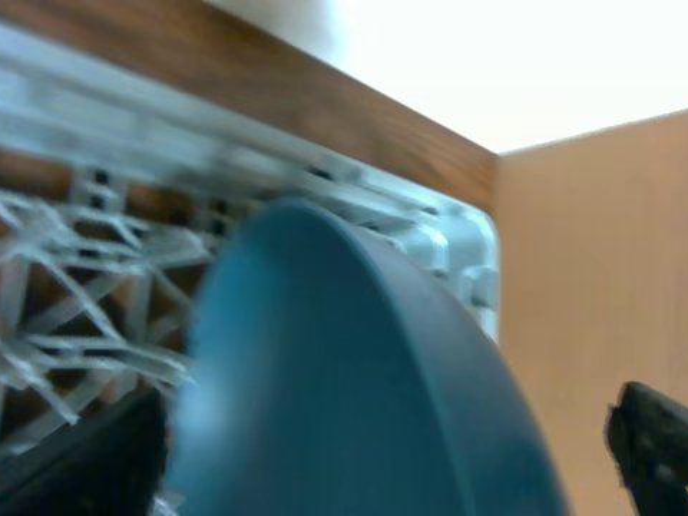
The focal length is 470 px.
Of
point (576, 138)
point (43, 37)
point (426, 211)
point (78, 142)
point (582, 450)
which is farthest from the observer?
point (576, 138)

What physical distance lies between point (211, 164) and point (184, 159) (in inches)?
0.50

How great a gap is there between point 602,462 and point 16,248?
0.448 m

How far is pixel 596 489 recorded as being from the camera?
0.387 meters

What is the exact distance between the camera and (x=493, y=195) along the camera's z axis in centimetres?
51.2

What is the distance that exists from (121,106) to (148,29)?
0.397ft

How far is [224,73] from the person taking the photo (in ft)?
1.033

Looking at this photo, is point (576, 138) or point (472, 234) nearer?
point (472, 234)

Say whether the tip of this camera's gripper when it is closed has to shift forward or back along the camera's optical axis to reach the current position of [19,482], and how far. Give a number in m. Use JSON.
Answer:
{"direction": "back", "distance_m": 0.031}

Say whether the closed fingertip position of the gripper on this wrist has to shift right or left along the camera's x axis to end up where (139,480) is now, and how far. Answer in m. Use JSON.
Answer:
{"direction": "left", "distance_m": 0.045}

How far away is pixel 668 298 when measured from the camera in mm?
362

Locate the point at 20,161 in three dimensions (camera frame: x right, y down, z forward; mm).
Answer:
(-153, -46, 231)

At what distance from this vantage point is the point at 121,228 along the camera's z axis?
0.258 metres

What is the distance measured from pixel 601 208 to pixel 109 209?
40.0 centimetres

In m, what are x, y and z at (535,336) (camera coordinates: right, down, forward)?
(0.192, 0.078, 0.452)

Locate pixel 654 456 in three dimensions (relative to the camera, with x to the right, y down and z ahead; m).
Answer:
(0.055, 0.035, 0.078)

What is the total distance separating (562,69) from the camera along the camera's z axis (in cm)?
34.1

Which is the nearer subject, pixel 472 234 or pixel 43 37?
pixel 43 37

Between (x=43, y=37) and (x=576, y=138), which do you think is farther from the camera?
(x=576, y=138)

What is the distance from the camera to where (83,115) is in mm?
201

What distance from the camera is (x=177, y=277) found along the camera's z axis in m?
0.278

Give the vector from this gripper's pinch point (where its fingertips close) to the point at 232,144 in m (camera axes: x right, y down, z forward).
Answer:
(-0.058, -0.087, 0.124)

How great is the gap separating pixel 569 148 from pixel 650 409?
43.4 centimetres

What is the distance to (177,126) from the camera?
0.208m

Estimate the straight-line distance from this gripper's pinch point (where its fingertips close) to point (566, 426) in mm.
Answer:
397

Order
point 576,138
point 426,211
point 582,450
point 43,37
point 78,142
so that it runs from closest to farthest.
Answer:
1. point 78,142
2. point 43,37
3. point 426,211
4. point 582,450
5. point 576,138

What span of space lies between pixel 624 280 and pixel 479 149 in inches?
7.86
